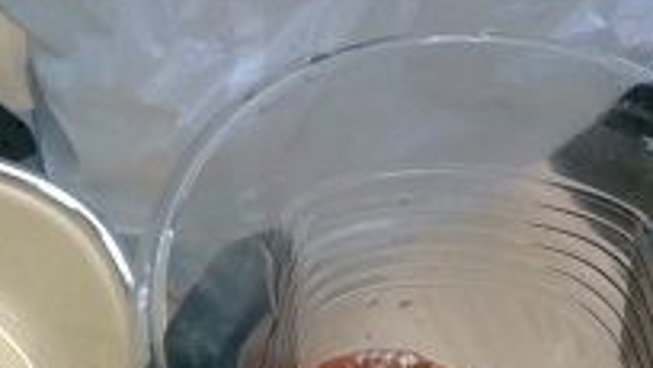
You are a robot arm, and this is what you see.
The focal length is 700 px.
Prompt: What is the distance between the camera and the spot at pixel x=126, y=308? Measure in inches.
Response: I'd say 5.7 inches.

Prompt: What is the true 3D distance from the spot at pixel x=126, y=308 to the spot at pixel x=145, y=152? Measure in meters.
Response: It comes to 0.087 meters.

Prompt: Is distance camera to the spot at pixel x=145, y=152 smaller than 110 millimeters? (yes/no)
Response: no

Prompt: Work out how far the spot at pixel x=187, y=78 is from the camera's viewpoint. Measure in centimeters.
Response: Depth: 20.8 centimeters.

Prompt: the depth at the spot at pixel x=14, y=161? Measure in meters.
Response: Close to 0.296 meters.

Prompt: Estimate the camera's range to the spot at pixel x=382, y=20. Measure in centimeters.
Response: I'd estimate 19.3 centimeters.

